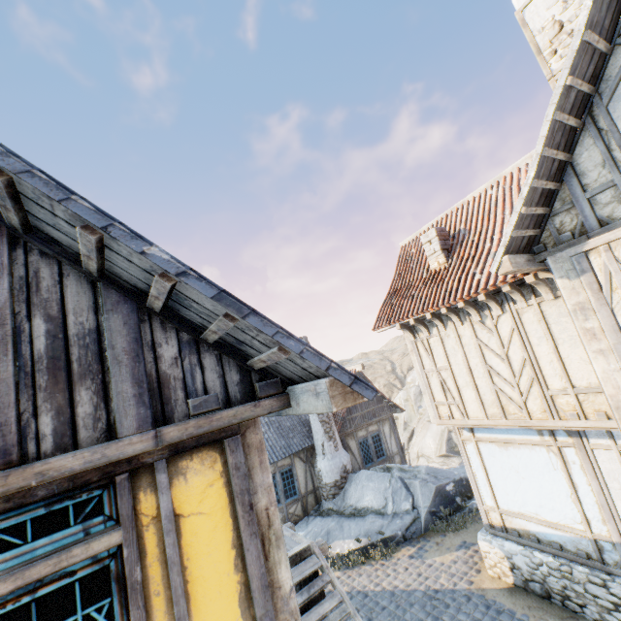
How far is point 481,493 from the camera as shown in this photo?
838cm

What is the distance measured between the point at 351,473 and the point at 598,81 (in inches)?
568

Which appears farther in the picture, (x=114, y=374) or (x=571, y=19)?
(x=571, y=19)

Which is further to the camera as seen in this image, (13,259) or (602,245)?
(602,245)

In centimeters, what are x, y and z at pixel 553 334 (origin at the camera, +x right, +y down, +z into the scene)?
(471, 46, 601)

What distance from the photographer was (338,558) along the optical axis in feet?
34.4

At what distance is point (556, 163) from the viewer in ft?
15.2

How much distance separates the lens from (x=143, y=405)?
2.18 metres

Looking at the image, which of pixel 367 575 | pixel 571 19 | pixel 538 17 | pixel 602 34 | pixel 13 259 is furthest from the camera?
pixel 367 575

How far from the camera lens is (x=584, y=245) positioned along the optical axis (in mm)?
4496

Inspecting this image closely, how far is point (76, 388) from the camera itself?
2.04m

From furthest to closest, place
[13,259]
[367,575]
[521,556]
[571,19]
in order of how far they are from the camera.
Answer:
[367,575], [521,556], [571,19], [13,259]

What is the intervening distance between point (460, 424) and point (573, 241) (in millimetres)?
5130

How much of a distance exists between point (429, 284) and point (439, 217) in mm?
2943

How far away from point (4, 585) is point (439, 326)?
8.26m

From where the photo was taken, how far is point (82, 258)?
2.09 m

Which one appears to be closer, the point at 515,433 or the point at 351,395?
the point at 351,395

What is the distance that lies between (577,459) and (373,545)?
7.25 m

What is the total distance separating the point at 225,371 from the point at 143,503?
108cm

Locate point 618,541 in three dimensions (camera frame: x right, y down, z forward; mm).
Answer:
(5910, 4440, 5957)

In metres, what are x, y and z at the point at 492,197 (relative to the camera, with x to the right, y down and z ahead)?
(4.86, -3.02, 8.29)

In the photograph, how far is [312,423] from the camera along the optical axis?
1469cm

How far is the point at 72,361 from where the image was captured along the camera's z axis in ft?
6.82
